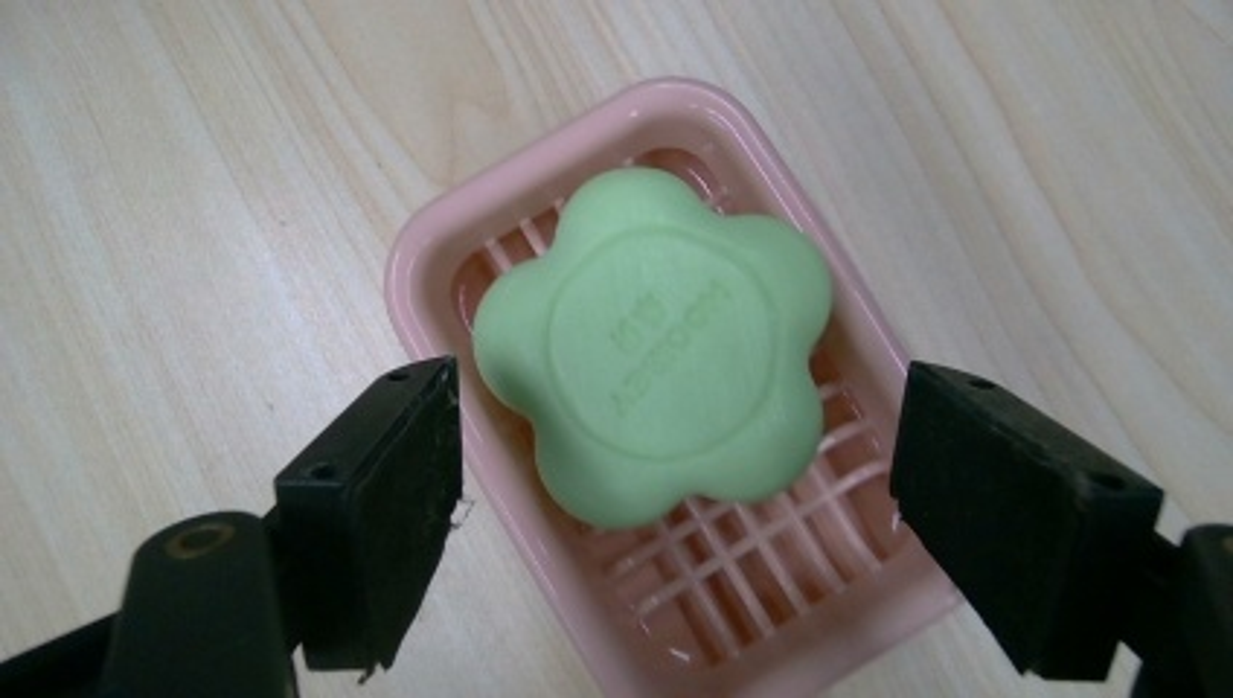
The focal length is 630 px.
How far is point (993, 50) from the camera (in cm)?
16.2
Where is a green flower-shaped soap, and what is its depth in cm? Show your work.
Pixel: (649, 330)
Opposite edges: (652, 170), (652, 519)
Size in pixels = 519 - 170 = 349 px
Real size ~ 6.1 cm
Depth = focal length * real size / size in pixels = 630 * 6.1 / 349 = 11.0 cm
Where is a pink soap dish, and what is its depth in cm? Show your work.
Pixel: (742, 600)
Opposite edges: (502, 518), (870, 301)
Size in pixels = sqrt((870 - 502)**2 + (518 - 301)**2) = 427 px
Real size ~ 8.7 cm
Depth = focal length * real size / size in pixels = 630 * 8.7 / 427 = 12.8 cm
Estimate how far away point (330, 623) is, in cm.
6.6
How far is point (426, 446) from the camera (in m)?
0.081
